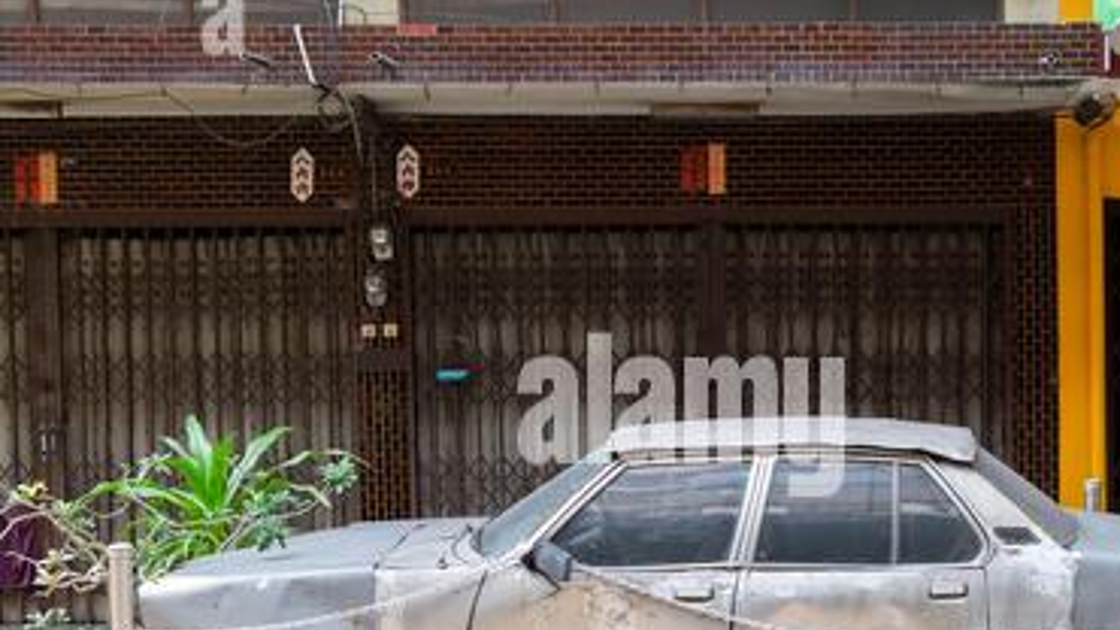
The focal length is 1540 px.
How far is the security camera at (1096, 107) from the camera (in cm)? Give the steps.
Endpoints: (1071, 109), (1116, 108)
Real size: about 29.4 cm
Apparent size = sqrt((1116 - 1071)^2 + (109 - 108)^2) = 45 px
Distance = focal length * real size / apparent size = 1540 * 29.4 / 45 = 1006.1 cm
